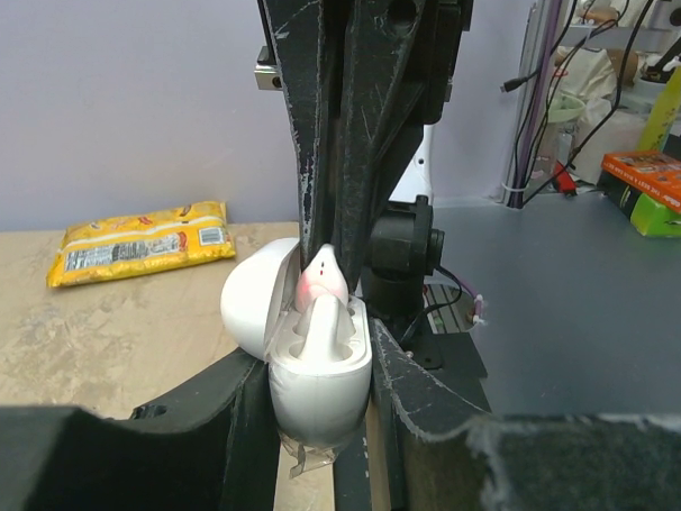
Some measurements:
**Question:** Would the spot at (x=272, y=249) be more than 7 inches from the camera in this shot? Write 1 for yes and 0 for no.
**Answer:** 0

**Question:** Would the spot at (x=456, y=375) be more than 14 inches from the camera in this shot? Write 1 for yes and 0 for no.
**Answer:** 1

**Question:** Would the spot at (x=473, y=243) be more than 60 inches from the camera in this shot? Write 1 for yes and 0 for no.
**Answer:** 0

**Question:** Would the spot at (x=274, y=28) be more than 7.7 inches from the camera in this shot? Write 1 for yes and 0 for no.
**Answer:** 0

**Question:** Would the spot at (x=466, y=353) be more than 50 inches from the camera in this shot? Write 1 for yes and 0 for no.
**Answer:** 0

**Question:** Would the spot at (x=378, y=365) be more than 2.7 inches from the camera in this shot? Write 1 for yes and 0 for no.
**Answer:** 1

